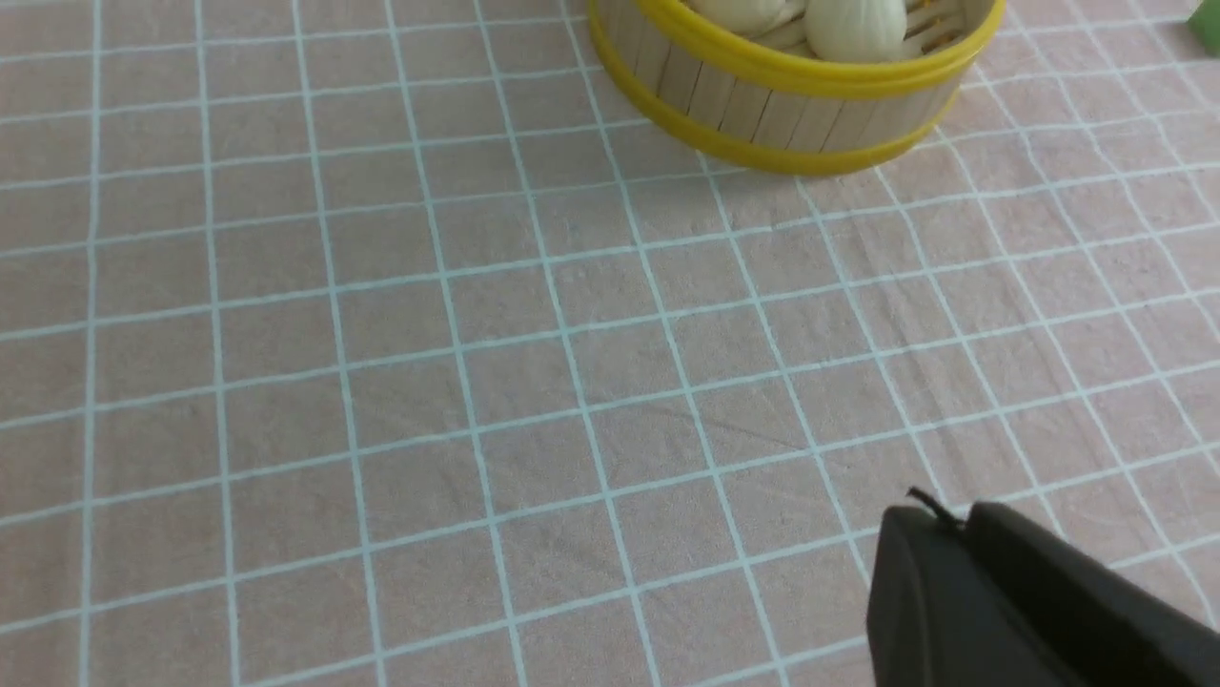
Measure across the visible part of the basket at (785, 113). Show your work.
Actual size ≈ 17.6 cm
Edges: (620, 87), (957, 87)
Size in pixels = 957 − 620 = 337 px
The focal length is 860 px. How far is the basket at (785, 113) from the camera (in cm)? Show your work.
Distance = focal length × actual size / size in pixels = 860 × 17.6 / 337 = 44.9 cm
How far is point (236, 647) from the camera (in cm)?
30.3
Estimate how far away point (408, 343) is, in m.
0.374
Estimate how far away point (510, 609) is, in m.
0.326
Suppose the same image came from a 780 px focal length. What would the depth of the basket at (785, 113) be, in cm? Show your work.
Distance = focal length × actual size / size in pixels = 780 × 17.6 / 337 = 40.7 cm
